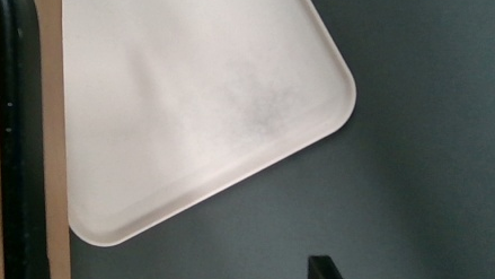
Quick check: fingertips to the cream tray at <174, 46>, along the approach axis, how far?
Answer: The forward distance from the fingertips along the approach axis to the cream tray at <174, 46> is 22.2 cm.
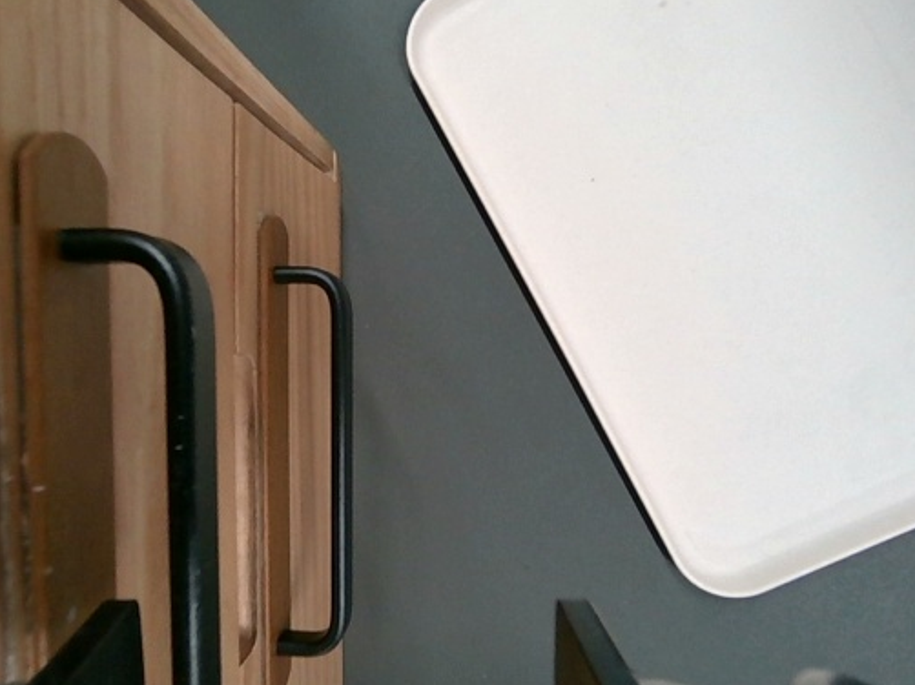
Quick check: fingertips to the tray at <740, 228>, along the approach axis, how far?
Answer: The forward distance from the fingertips along the approach axis to the tray at <740, 228> is 24.1 cm.
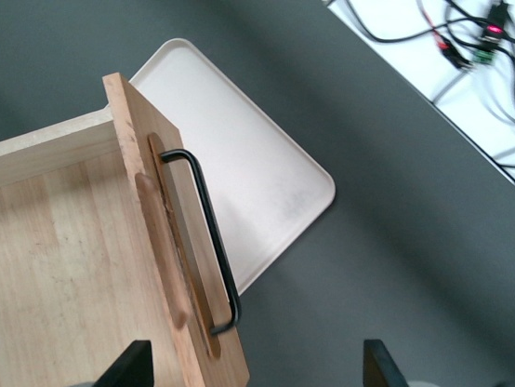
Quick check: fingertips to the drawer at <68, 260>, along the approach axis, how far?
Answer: The forward distance from the fingertips along the approach axis to the drawer at <68, 260> is 22.5 cm.
